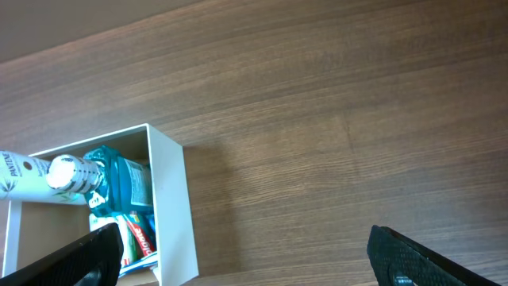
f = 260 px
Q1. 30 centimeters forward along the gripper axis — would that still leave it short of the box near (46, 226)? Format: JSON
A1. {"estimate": false}

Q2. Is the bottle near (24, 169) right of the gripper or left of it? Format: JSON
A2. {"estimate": "left"}

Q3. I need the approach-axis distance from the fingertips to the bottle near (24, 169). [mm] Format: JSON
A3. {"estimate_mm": 161}

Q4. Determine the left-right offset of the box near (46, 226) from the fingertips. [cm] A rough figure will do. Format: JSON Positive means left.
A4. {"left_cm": 28}

